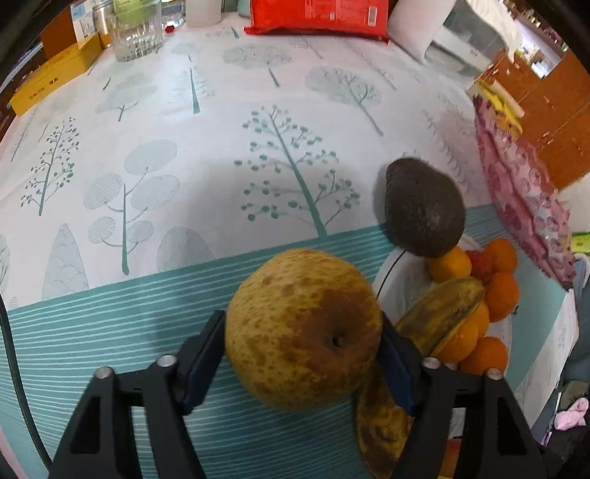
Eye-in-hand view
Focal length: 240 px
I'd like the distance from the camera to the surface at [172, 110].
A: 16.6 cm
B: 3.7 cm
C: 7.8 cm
A
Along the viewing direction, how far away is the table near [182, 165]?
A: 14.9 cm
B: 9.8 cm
A
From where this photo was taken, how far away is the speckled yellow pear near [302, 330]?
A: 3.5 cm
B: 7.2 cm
B
